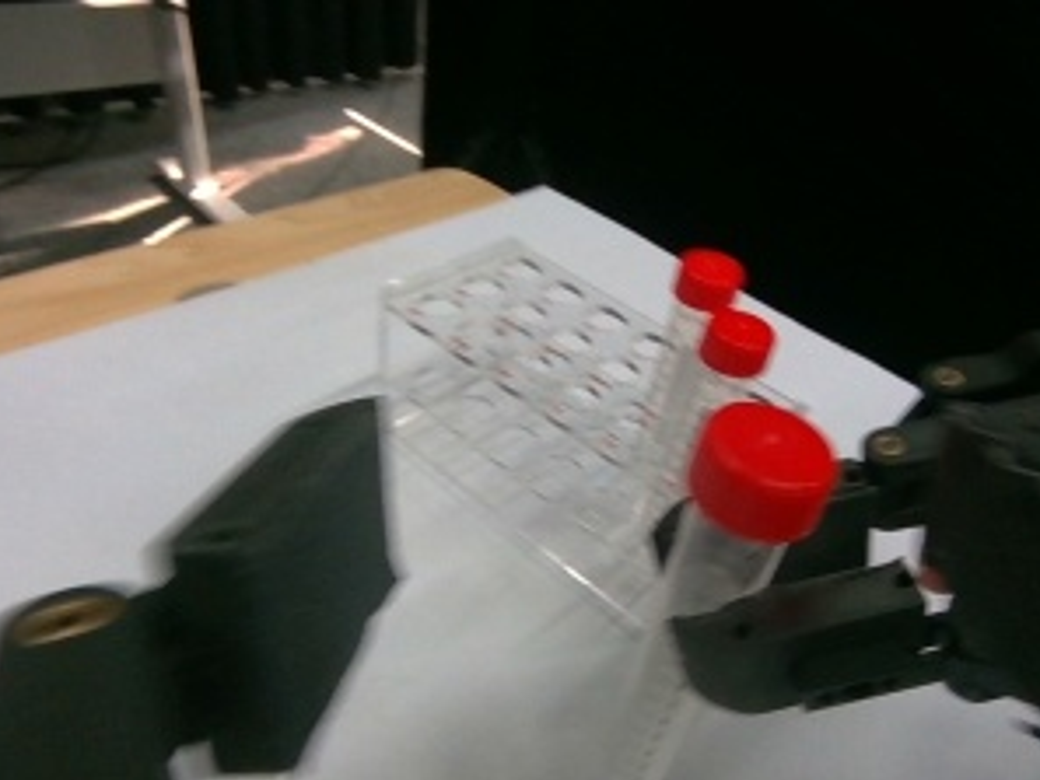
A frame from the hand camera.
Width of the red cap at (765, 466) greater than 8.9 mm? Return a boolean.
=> True
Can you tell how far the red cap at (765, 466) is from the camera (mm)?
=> 107
